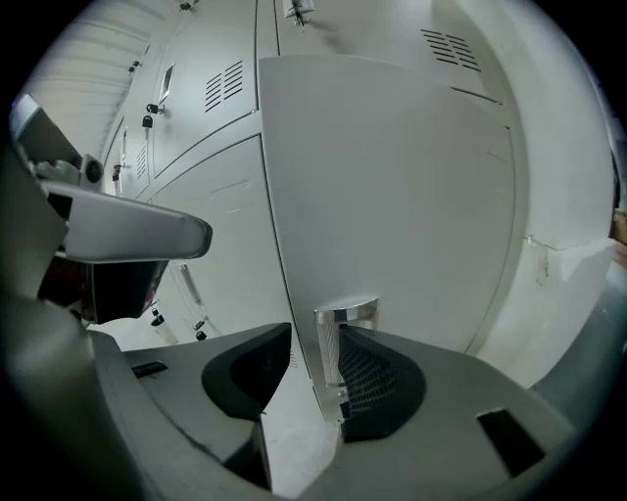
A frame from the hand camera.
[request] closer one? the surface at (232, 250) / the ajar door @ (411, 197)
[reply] That's the ajar door @ (411, 197).
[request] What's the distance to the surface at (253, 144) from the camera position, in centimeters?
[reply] Its depth is about 13.2 centimeters.
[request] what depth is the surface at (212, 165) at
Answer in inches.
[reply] 5.9 inches or so.
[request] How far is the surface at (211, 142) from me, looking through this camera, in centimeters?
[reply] The surface at (211, 142) sits about 14.1 centimeters away.
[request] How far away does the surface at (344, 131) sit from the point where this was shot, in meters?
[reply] It's 0.118 meters away.
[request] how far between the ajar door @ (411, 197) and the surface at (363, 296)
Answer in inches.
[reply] My estimate is 4.5 inches.
